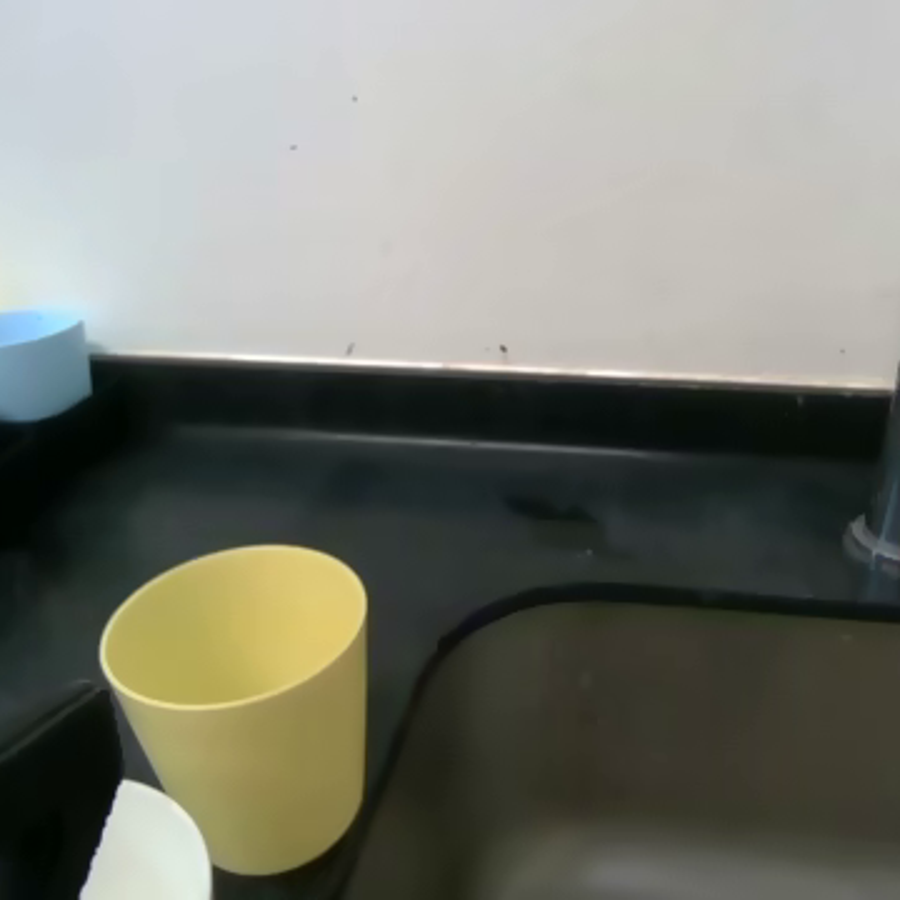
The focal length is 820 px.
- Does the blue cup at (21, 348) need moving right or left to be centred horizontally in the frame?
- right
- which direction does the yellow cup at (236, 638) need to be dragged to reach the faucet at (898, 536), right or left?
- right
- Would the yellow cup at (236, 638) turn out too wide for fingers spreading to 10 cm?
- no
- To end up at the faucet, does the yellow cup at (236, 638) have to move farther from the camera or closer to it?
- farther
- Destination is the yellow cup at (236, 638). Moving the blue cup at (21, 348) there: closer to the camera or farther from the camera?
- closer
